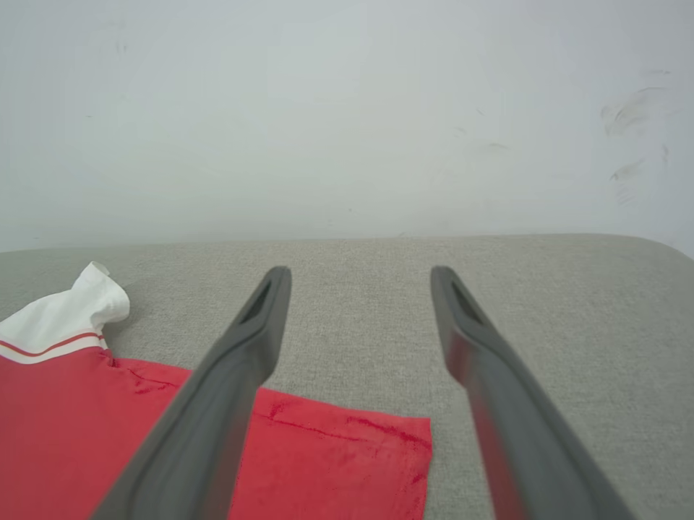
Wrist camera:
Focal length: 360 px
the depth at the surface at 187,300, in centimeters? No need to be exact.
38 cm
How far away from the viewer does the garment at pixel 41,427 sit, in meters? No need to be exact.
0.27 m
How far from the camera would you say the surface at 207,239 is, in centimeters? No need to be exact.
70 cm
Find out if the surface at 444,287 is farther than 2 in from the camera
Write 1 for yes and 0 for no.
1
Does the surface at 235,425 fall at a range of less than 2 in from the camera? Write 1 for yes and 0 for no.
0
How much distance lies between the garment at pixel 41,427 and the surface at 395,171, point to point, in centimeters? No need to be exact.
52 cm
